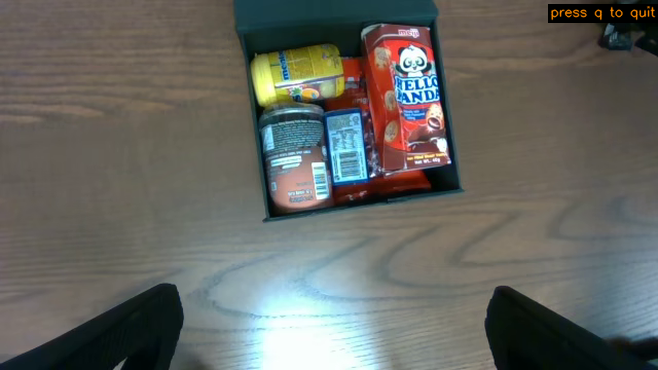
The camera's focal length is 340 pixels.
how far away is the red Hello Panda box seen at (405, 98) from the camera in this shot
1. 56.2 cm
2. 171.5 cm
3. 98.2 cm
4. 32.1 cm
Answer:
4.
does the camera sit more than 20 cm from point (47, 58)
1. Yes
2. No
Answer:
1.
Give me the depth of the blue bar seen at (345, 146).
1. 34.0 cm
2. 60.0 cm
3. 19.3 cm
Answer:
1.
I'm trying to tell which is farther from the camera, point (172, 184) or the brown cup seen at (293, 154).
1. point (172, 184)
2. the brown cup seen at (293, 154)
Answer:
1.
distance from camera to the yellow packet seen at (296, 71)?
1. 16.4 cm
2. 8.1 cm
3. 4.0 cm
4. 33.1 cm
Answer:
4.
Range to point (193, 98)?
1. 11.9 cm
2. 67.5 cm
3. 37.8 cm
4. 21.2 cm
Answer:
3.
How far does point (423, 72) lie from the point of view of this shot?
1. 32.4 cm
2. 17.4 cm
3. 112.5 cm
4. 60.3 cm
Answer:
1.
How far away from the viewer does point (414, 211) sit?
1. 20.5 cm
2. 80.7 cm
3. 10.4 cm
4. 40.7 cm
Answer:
4.
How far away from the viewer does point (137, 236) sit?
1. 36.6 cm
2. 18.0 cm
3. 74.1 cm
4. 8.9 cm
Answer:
1.
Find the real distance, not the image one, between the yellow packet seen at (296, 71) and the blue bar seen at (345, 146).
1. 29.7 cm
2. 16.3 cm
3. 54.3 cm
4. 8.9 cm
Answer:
4.
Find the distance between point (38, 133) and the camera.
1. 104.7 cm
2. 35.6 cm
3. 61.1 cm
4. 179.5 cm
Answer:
2.
